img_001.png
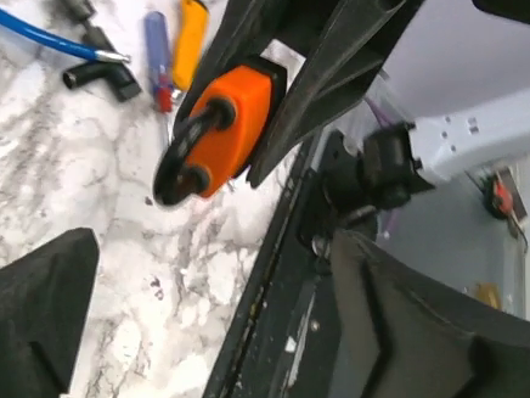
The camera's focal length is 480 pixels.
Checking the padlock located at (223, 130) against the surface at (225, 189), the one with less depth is the padlock located at (223, 130).
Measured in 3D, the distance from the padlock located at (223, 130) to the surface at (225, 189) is 38.7cm.
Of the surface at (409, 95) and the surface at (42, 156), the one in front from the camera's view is the surface at (42, 156).
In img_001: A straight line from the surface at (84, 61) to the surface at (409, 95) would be 60.0cm long.
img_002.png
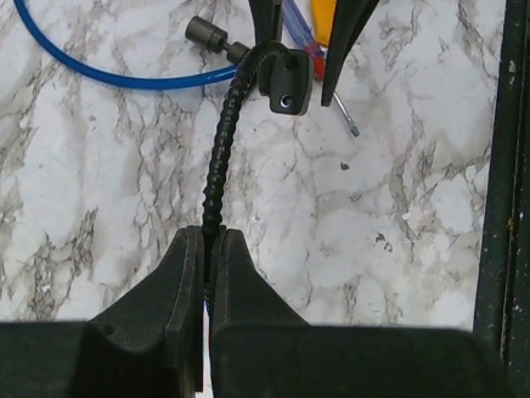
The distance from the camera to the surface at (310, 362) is 3.3cm.
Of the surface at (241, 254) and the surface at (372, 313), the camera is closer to the surface at (241, 254).
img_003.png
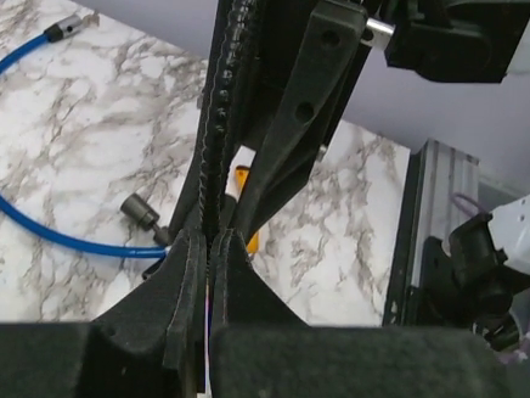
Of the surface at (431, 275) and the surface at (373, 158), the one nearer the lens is the surface at (431, 275).
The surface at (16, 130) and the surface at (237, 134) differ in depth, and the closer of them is the surface at (237, 134).
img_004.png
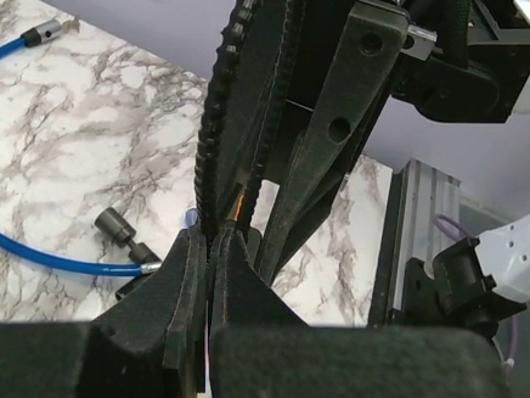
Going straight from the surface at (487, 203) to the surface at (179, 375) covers 84.1cm.
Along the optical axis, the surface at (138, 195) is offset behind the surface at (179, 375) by 52.4cm.
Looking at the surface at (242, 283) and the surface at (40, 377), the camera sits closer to the surface at (40, 377).
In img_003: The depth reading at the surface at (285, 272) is 58.7cm.
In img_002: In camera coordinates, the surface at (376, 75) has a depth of 51.9cm.
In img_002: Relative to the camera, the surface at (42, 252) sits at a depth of 47.0cm.
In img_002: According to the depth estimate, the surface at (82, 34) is 54.4cm from the camera.
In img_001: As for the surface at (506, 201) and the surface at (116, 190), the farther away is the surface at (506, 201).
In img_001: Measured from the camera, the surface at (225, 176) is 16.0cm away.
